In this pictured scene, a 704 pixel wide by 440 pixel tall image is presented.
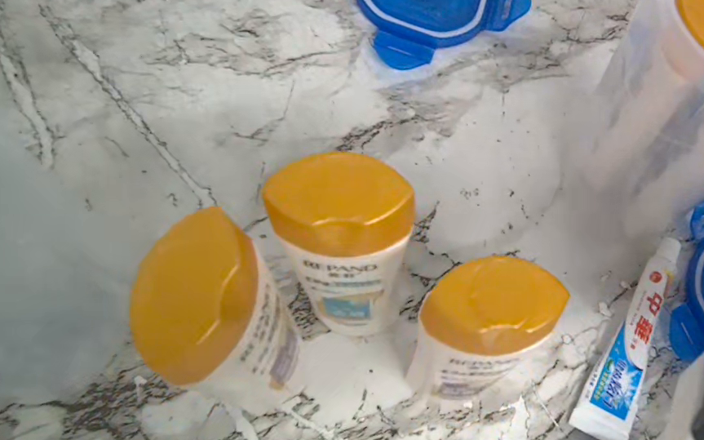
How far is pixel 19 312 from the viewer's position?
263 millimetres

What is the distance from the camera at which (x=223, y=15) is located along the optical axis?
0.320m

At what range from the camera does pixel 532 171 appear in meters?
0.285

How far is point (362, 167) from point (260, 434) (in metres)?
0.132

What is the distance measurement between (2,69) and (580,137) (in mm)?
277

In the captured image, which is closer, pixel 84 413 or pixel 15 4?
pixel 84 413

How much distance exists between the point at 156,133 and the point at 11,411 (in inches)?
4.70

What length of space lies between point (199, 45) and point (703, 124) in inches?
9.66

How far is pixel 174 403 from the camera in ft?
0.819

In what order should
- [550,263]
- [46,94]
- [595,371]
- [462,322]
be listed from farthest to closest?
[46,94], [550,263], [595,371], [462,322]

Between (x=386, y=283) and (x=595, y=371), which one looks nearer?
(x=386, y=283)

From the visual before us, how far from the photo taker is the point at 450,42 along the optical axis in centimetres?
31.0

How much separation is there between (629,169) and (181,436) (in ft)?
0.703

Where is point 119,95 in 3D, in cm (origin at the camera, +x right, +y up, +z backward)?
(-10.1, 5.4, -30.2)

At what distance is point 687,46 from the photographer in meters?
0.157

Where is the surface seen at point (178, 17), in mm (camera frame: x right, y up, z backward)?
(-81, 95, -319)

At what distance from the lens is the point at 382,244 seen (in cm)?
16.4

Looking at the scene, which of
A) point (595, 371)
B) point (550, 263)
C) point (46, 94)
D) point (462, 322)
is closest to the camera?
point (462, 322)

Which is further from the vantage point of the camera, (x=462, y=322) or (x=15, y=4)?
(x=15, y=4)

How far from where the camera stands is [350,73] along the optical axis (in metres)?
0.309

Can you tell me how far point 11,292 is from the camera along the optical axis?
26.6 cm

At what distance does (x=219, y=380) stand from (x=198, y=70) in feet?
0.600

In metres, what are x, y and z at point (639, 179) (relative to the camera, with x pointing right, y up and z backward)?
(0.128, 0.018, -0.222)
